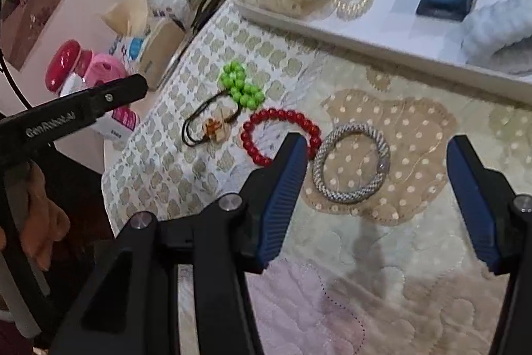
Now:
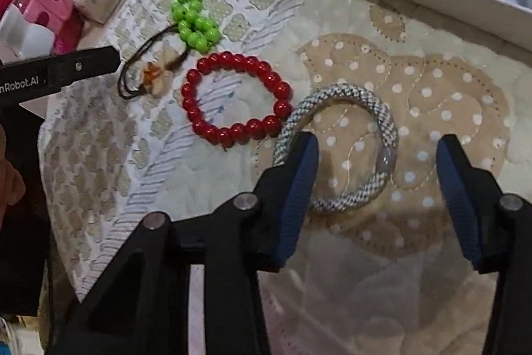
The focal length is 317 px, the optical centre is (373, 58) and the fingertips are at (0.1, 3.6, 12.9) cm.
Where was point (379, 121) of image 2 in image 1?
[376, 143]
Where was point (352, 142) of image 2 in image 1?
[361, 158]
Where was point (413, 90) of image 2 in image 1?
[397, 122]
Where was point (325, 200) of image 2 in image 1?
[347, 194]
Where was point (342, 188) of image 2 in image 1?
[357, 185]
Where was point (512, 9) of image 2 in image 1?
[451, 66]
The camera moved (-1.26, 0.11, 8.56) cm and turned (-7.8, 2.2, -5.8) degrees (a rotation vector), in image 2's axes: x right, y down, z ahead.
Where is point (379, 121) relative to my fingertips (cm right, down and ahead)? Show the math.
Match in image 1: (376, 143)
Lens distortion: small
Corrected for the turn = (376, 143) rotated by (7.8, -2.2, 5.8) degrees = (358, 97)
Disparity in y = 97 - 121 = -24 px
Pixels from centre = 97 - 58 = 39 px
Depth = (focal length · move down - pixels from centre · move ahead) / disparity = (317 · 0.11 - 39 · 8.56) / (-24) = (34.87 - 333.84) / (-24) = -298.97 / (-24) = 12.5 cm
Right of the camera = (x - centre x) · depth / focal length = (379 - 373) · 12.5 / 317 = 0.2 cm
Down from the camera = (y - centre y) · depth / focal length = (121 - 58) · 12.5 / 317 = 2.5 cm
Offset = (right, down, depth) - fingertips = (0.2, 2.5, 12.5) - (0.1, 3.6, 12.9) = (0.1, -1.1, -0.4) cm
Would the fingertips close on that exact spot? maybe
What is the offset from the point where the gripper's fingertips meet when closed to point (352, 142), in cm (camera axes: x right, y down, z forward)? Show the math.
Match in image 1: (361, 158)
Lens distortion: too large to triangulate
Depth ≈ 13.7 cm
Right of the camera = (x - centre x) · depth / focal length = (352 - 373) · 13.7 / 317 = -0.9 cm
Down from the camera = (y - centre y) · depth / focal length = (142 - 58) · 13.7 / 317 = 3.6 cm
Offset = (right, down, depth) - fingertips = (-0.9, 3.6, 13.7) - (0.1, 3.6, 12.9) = (-1.0, 0.0, 0.8) cm
Would the fingertips close on that exact spot? maybe
